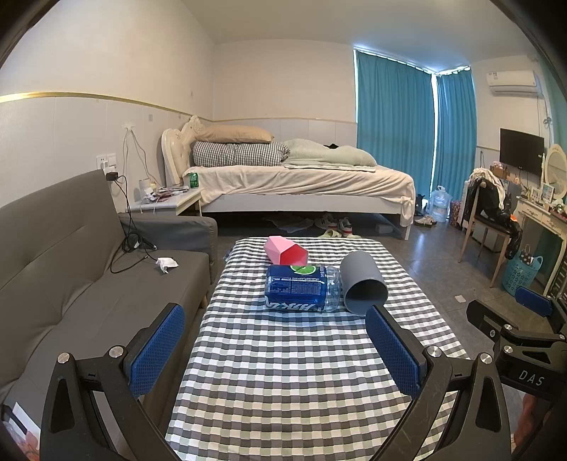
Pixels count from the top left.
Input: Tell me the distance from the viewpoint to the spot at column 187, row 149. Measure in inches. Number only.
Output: 69.7
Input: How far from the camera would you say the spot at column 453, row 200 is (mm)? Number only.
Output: 2292
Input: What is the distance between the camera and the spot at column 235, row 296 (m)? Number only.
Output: 0.365
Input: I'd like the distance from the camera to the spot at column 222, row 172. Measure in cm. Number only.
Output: 164.0
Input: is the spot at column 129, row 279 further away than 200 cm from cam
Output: no
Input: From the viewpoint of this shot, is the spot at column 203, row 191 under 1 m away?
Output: no
